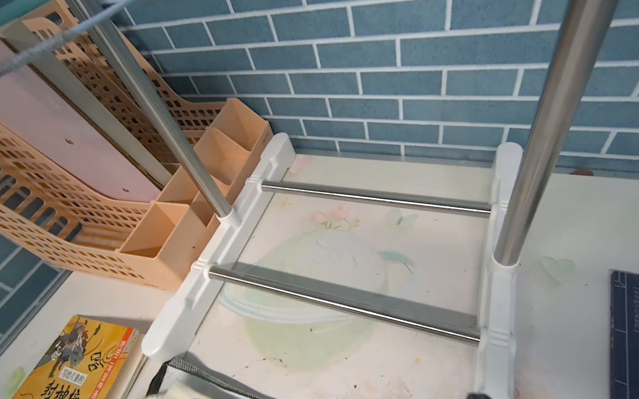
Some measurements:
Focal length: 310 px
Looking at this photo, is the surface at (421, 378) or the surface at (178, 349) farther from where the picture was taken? surface at (178, 349)
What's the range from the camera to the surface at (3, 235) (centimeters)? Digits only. 49.7
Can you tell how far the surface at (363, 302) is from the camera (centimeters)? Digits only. 38.0
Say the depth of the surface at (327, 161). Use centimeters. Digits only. 58.0
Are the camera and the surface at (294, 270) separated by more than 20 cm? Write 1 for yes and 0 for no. 1
